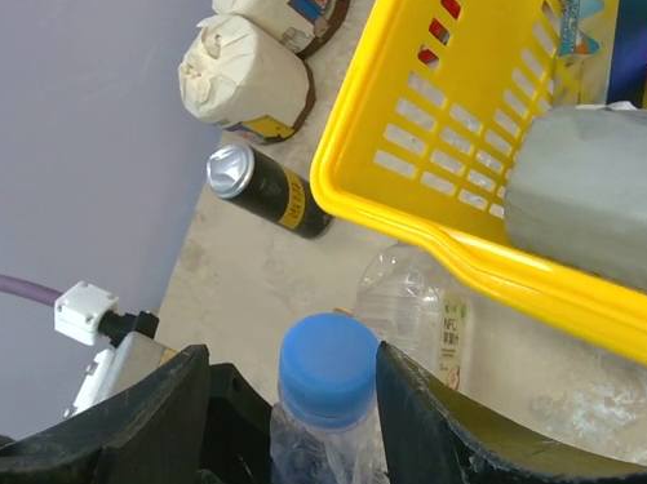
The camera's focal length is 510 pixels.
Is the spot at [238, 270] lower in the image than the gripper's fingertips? no
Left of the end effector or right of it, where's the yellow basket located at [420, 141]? right
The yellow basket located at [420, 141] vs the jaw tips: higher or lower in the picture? higher
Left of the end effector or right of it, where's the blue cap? right
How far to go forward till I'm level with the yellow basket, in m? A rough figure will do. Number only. 0.19
